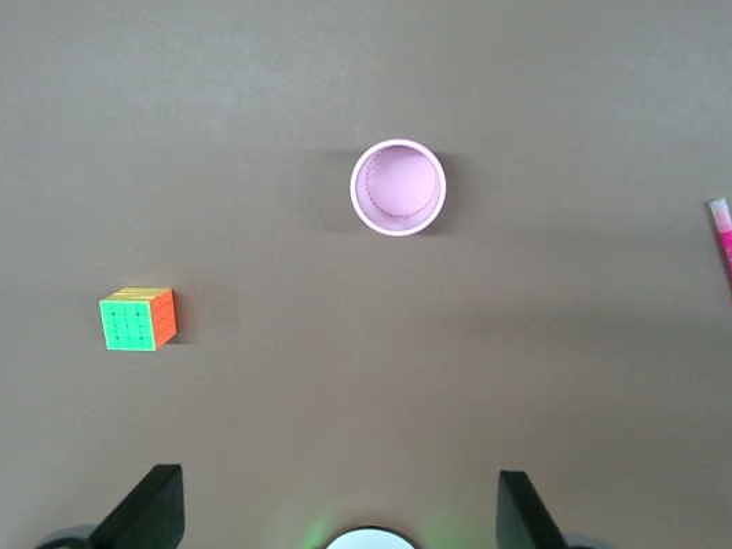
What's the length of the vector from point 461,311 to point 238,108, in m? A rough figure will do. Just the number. 0.34
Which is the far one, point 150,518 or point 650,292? point 650,292
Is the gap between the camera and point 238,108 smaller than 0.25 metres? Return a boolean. False
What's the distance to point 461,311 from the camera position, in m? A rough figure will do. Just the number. 0.63
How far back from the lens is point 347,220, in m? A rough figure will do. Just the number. 0.61
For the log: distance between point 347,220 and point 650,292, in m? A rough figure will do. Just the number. 0.36
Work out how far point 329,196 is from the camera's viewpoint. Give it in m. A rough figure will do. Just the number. 0.61
